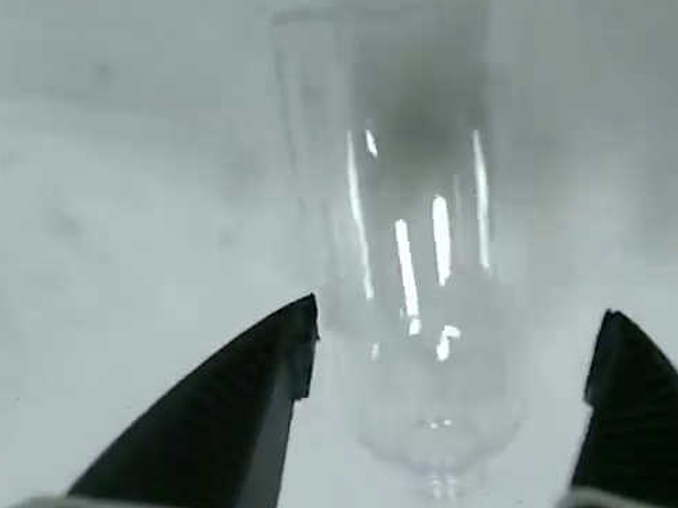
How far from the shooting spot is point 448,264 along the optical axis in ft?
0.548

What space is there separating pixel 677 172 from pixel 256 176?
10.5 cm

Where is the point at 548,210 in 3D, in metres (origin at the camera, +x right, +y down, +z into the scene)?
(0.053, -0.011, 0.158)

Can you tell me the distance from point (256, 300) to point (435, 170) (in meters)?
0.063

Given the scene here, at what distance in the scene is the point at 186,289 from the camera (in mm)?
183

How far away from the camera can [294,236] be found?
0.172 metres

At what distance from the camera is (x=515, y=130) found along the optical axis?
0.152 metres

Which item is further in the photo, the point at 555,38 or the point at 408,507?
the point at 408,507

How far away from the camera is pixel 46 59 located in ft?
0.542

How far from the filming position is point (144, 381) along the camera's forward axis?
0.644 ft

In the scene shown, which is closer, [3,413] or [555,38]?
[555,38]

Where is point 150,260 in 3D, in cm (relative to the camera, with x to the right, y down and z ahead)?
(-5.3, 0.2, 18.2)

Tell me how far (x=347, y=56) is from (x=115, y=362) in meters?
0.115

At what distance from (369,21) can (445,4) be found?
18 millimetres

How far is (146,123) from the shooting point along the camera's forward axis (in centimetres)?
16.7

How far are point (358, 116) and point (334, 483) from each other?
0.115m

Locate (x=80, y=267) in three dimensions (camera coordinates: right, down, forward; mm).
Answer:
(-74, 4, 186)

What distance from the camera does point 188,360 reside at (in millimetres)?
192

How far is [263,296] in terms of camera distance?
180 millimetres

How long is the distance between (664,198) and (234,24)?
114mm

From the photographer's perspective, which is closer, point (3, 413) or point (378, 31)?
point (378, 31)
